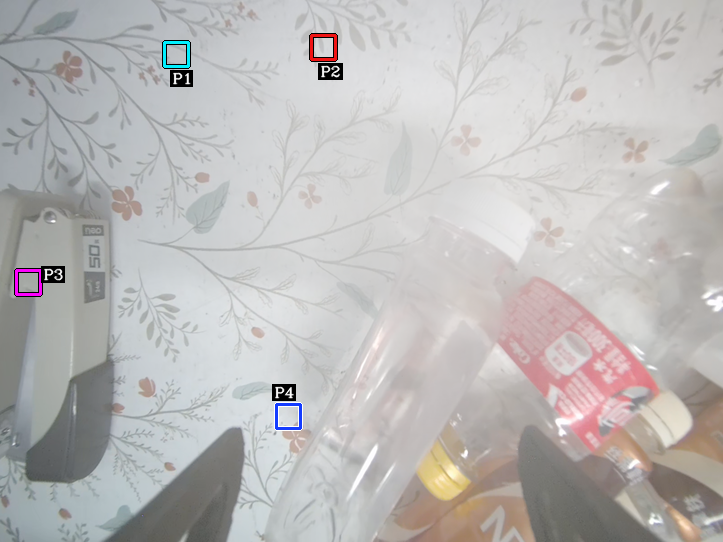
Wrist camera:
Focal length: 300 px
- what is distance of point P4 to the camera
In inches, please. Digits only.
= 7.3
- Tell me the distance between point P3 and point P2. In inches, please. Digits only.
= 7.5
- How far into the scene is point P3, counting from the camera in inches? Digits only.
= 6.6
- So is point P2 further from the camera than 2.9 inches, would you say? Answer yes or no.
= Yes.
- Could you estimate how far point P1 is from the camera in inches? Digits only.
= 6.8
